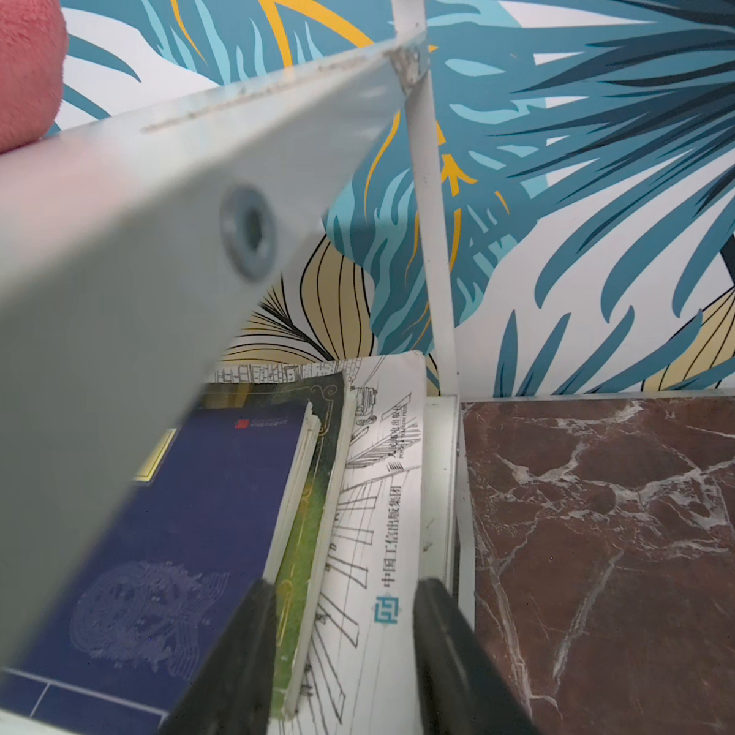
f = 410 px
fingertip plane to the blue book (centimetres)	6.6
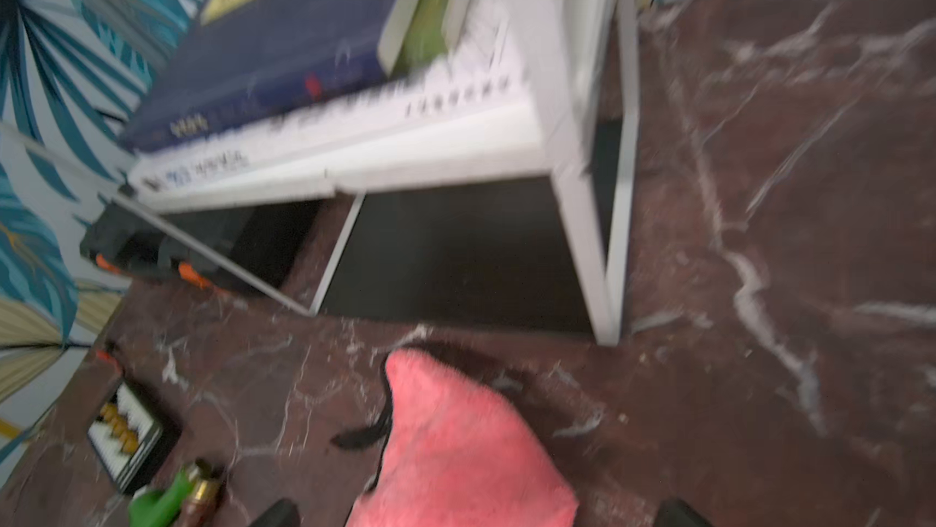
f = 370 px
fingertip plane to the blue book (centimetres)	12.6
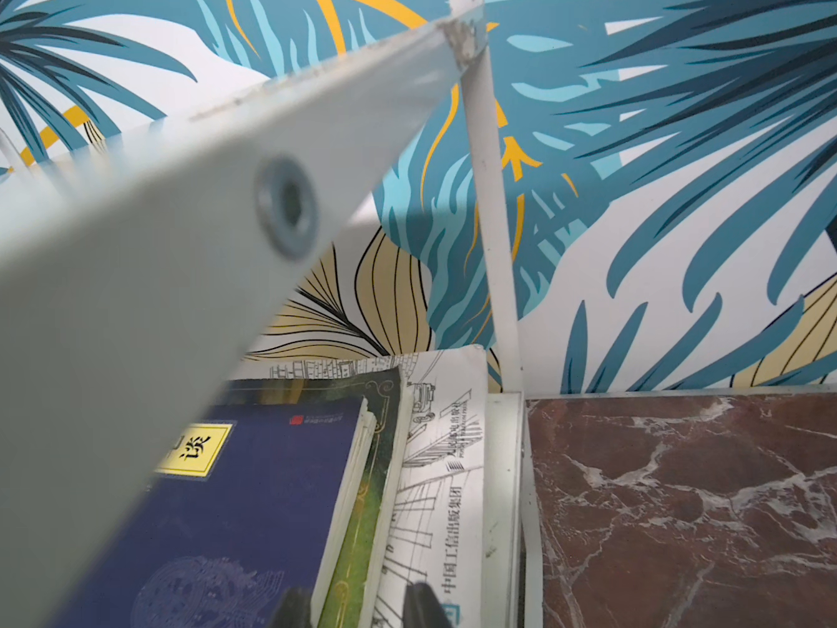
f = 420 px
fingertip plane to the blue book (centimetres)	6.9
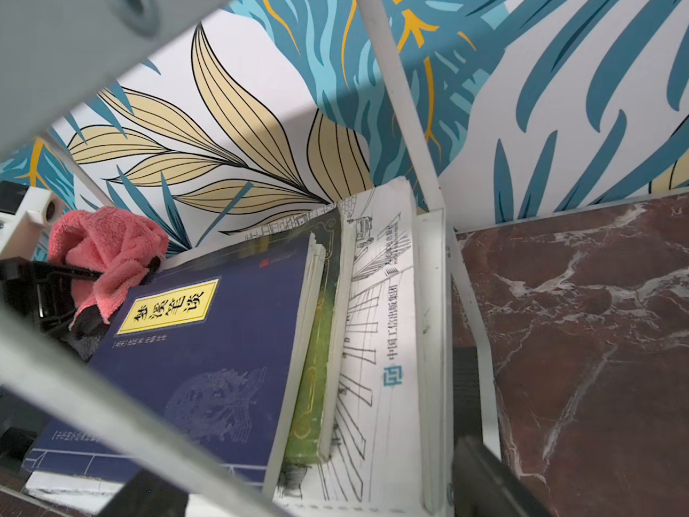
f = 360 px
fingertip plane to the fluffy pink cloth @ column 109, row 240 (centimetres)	23.6
